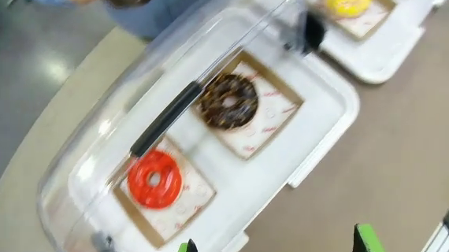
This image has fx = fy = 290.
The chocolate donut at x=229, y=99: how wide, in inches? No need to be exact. 4
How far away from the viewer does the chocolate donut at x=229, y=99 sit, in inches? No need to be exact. 17
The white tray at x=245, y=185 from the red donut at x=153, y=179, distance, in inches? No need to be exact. 6
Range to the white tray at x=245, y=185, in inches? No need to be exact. 17
